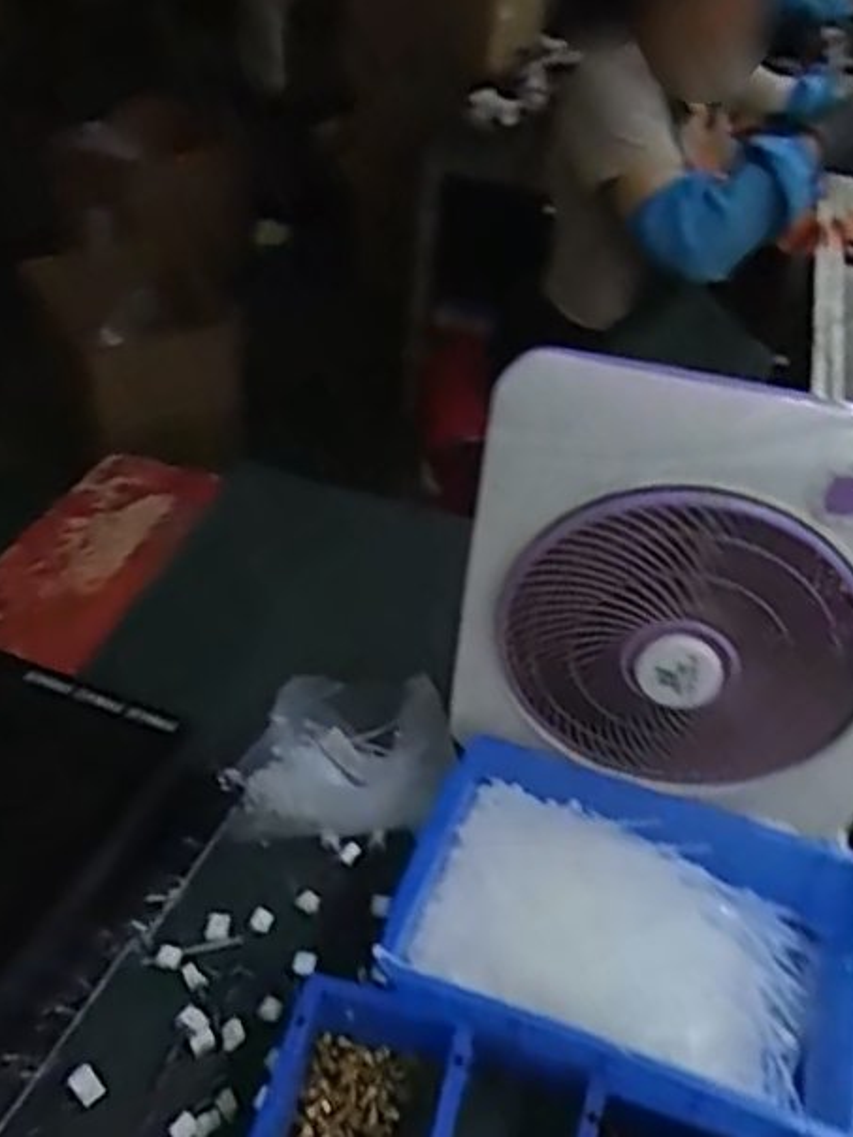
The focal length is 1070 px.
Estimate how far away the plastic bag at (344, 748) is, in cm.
84.5
